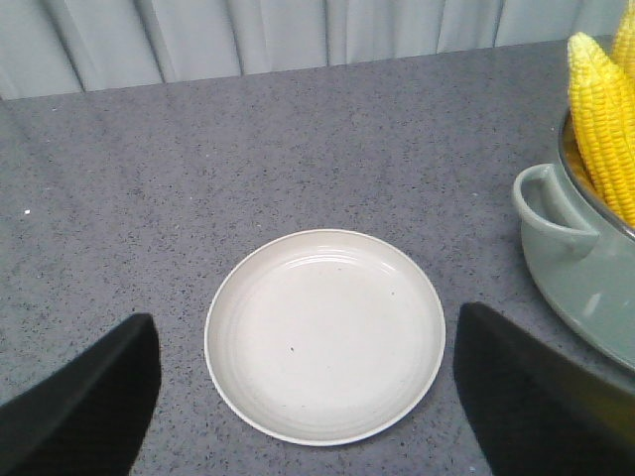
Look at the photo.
Input: How far must the fingertips go to be at the pale green electric pot? Answer in cm. Leave out the unit.
Output: 28.0
Input: After going 12 centimeters forward, am I still short of the corn at (600, 88)? Write 1 for yes and 0 for no.
Output: 1
Input: Quick one: is the corn at (600, 88) leftward of the tool tip? Write 1 for yes and 0 for no.
Output: 0
